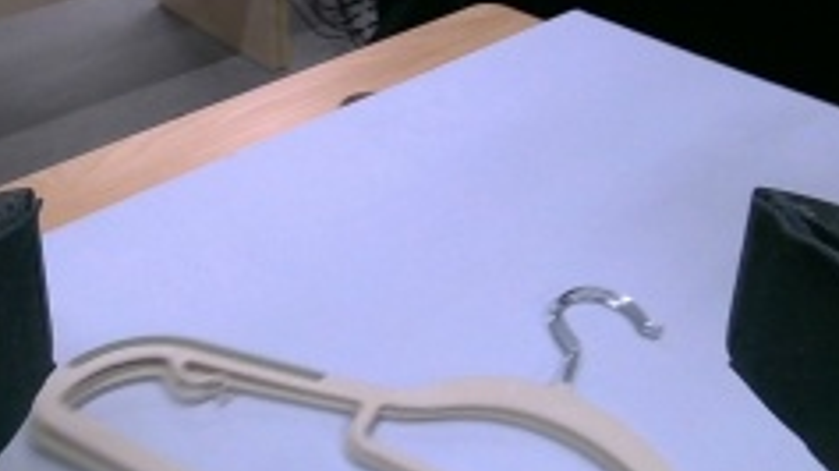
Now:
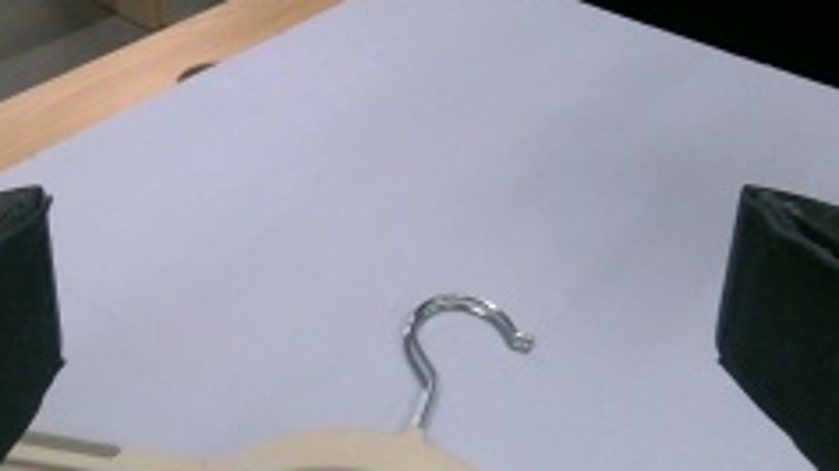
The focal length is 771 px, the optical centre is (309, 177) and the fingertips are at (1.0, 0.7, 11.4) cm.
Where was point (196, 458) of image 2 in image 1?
[386, 387]
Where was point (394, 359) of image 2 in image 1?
[542, 333]
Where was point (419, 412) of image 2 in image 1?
[564, 375]
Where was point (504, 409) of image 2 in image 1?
[637, 379]
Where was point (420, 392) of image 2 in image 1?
[564, 359]
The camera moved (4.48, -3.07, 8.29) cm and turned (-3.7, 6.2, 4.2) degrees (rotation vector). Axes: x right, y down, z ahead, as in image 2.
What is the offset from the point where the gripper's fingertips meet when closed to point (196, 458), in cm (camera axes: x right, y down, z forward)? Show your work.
Same point in image 1: (386, 387)
Lens distortion: small
Without the rotation = (386, 387) rotated by (3.7, -6.2, -4.2) degrees = (315, 330)
Disparity in y = 330 - 458 = -128 px
Pixels from centre = 330 - 177 = 153 px
Depth = (focal length * move down - pixels from centre * move ahead) / disparity = (771 * (-3.07) - 153 * 8.29) / (-128) = (-2366.97 - 1268.37) / (-128) = -3635.34 / (-128) = 28.4 cm
Right of the camera = (x - centre x) * depth / focal length = (196 - 309) * 28.4 / 771 = -4.2 cm
Down from the camera = (y - centre y) * depth / focal length = (458 - 177) * 28.4 / 771 = 10.4 cm
Offset = (right, down, depth) - fingertips = (-4.2, 10.4, 28.4) - (1.0, 0.7, 11.4) = (-5.2, 9.7, 17.0) cm
Would the fingertips close on that exact spot? no
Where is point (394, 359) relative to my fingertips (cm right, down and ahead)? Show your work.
Same point in image 1: (542, 333)
Lens distortion: small
Without the rotation = (542, 333) rotated by (3.7, -6.2, -4.2) degrees = (460, 265)
Disparity in y = 265 - 359 = -94 px
Pixels from centre = 265 - 177 = 88 px
Depth = (focal length * move down - pixels from centre * move ahead) / disparity = (771 * (-3.07) - 88 * 8.29) / (-94) = (-2366.97 - 729.52) / (-94) = -3096.49 / (-94) = 32.9 cm
Right of the camera = (x - centre x) * depth / focal length = (394 - 309) * 32.9 / 771 = 3.6 cm
Down from the camera = (y - centre y) * depth / focal length = (359 - 177) * 32.9 / 771 = 7.8 cm
Offset = (right, down, depth) - fingertips = (3.6, 7.8, 32.9) - (1.0, 0.7, 11.4) = (2.6, 7.1, 21.5) cm
Would the fingertips close on that exact spot? no
